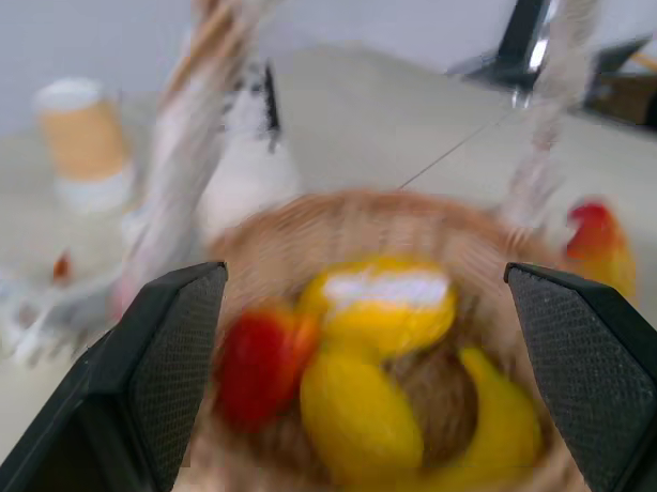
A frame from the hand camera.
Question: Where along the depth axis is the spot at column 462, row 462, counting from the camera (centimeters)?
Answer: 19.2 centimeters

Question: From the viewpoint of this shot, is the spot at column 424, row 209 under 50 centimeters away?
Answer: yep

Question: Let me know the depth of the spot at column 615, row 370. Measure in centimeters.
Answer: 6.5 centimeters

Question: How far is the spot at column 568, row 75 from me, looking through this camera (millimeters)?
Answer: 176 millimeters

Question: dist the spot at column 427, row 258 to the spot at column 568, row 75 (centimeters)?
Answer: 13.0 centimeters

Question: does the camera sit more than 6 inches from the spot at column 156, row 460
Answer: nope

